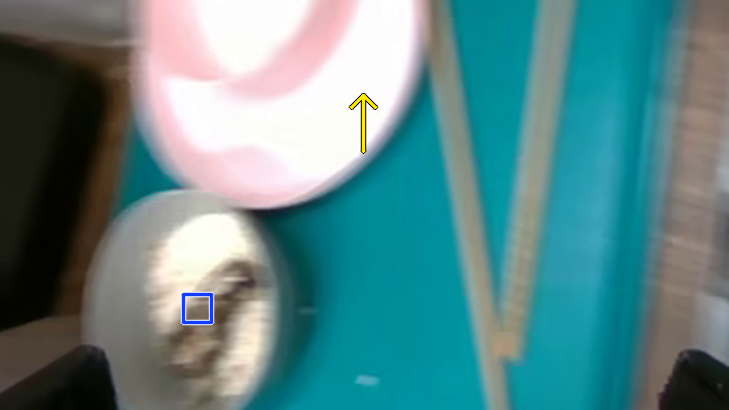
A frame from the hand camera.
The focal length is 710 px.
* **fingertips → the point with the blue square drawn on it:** 11.8 inches
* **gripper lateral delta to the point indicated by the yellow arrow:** 0.5 inches left
